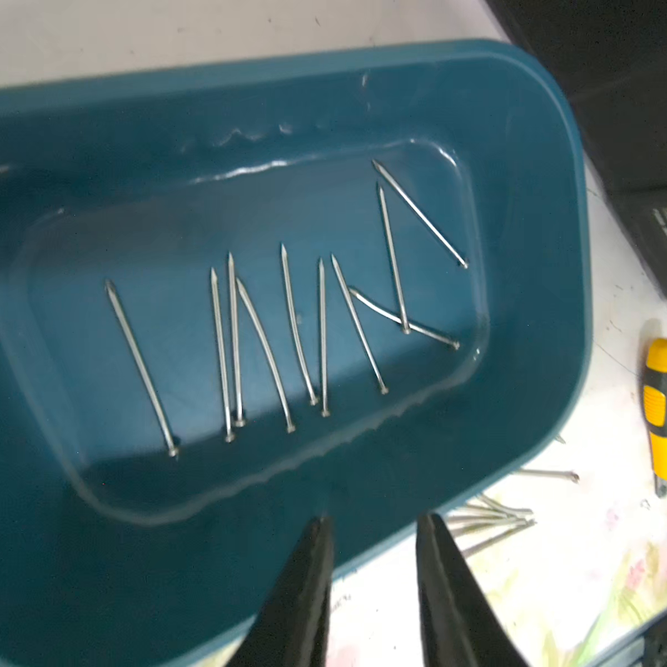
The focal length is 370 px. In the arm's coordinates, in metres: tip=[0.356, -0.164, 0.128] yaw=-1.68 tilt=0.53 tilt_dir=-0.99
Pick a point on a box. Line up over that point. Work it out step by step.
Box: pixel (535, 376)
Spot straight below the gripper: (291, 404)
Offset right in the image ~ 0.121 m
Offset up in the image ~ 0.010 m
Image right, in the arm's axes = (cos(yaw), sin(yaw)) = (cos(-1.68), sin(-1.68)) = (-0.109, -0.994)
Image up, in the arm's axes = (-sin(yaw), cos(yaw)) = (0.994, -0.109)
Move = offset right * image right + offset up * image up = 0.121 * (-0.109, -0.994) + 0.010 * (0.994, -0.109) = (-0.003, -0.121) m
Target = tip + move = (0.356, -0.164) + (-0.003, -0.121) = (0.353, -0.285) m
Length of the move = sqrt((-0.003)**2 + (-0.121)**2) = 0.121 m
Lined up to begin with (within 0.02 m)? 0.121 >= 0.02, so no
